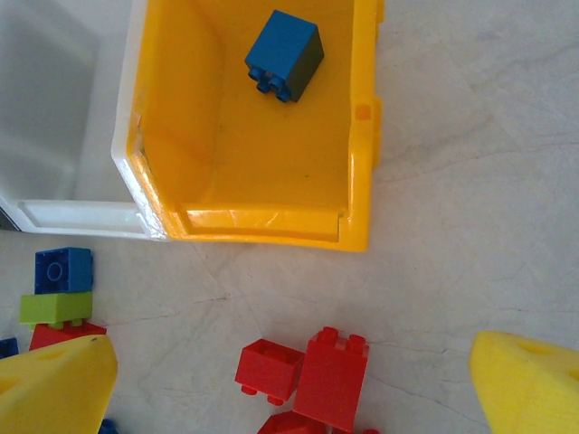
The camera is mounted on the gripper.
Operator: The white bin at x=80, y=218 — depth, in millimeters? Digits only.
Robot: 231
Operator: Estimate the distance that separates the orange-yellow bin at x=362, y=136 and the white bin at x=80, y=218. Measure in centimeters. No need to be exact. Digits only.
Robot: 19
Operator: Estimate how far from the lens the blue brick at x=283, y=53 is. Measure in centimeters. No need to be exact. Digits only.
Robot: 21
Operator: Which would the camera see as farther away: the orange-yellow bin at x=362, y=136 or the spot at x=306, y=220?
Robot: spot at x=306, y=220
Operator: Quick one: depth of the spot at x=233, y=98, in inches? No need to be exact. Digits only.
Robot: 10
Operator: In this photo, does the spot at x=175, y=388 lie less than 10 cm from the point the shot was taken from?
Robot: No.
